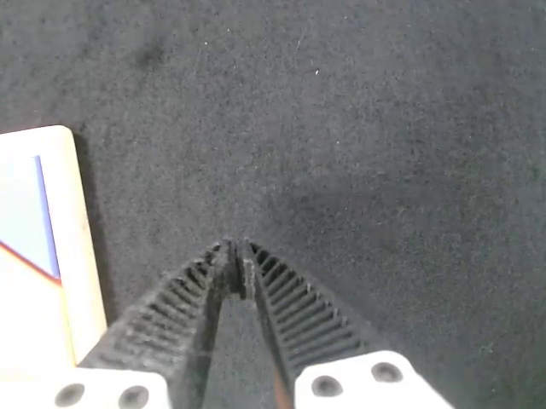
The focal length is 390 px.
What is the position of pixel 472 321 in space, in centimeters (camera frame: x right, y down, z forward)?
(8.0, 4.8, 15.2)

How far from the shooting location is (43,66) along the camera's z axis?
0.158 meters

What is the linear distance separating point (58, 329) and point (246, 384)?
0.243ft

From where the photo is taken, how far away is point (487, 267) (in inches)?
6.03

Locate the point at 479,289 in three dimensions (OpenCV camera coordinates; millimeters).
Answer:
(83, 36, 153)

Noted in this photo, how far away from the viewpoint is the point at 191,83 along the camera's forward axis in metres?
0.158

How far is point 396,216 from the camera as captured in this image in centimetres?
15.4

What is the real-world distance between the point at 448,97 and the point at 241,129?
8.4 centimetres

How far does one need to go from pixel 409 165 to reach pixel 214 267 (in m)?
0.090

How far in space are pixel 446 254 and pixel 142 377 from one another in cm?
12.4

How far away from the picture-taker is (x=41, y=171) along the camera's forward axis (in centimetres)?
14.9

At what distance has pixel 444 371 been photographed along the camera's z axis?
15.1 centimetres

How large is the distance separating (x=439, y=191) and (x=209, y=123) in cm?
9.6

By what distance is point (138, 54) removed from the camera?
0.158 metres

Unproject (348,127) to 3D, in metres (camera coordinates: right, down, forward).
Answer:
(0.032, -0.029, 0.156)

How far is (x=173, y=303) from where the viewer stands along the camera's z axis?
0.321ft

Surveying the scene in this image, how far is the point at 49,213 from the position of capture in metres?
0.148

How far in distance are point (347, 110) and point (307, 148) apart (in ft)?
0.074
